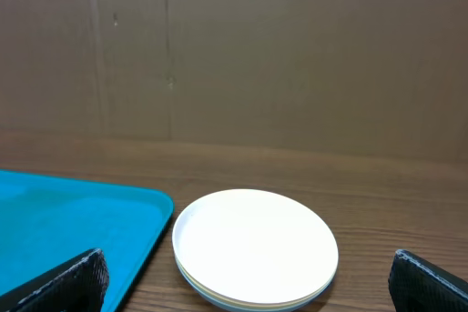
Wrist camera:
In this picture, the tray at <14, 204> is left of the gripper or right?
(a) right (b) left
b

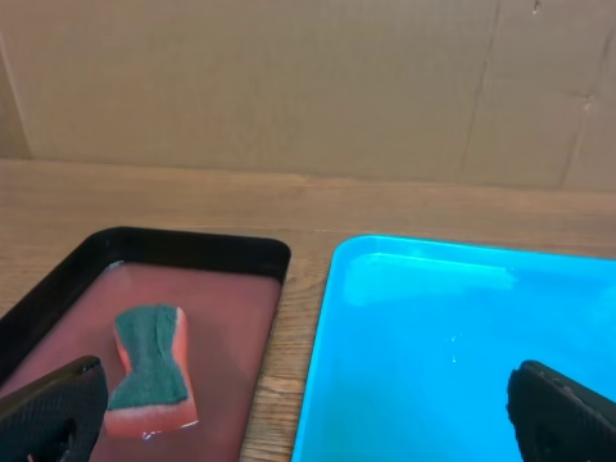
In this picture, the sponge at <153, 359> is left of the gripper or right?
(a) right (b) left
b

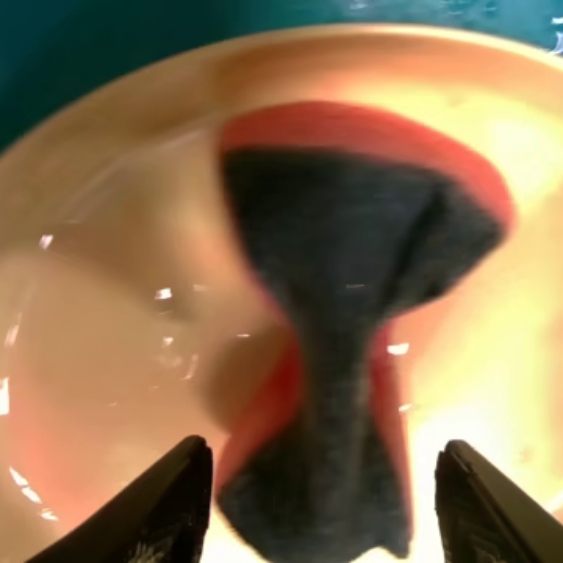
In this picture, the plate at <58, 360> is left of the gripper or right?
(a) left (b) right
a

